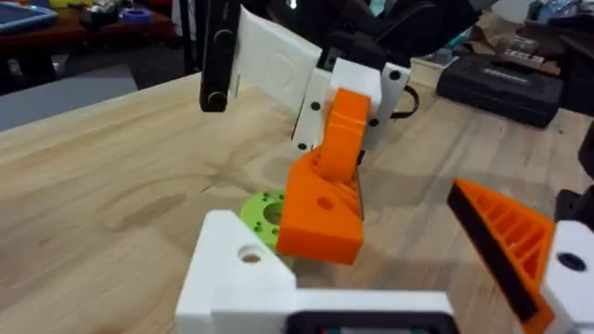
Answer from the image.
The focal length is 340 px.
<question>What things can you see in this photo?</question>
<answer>There are white, black and orange robot parts, a green piece with holes, a black box-like object and a wooden tabletop with clutter behind it.</answer>
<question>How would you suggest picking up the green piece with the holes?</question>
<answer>Grip it gently by its outer edge.</answer>
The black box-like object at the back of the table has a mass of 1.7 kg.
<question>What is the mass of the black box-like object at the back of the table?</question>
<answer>The black box-like object has a mass of 1.7 kg.</answer>
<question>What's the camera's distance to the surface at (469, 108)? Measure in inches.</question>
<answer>29.0 inches.</answer>
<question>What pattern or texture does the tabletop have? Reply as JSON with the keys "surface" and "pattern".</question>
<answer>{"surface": "tabletop", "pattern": "wood grain"}</answer>
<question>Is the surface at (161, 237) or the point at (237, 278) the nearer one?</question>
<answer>The point at (237, 278).</answer>
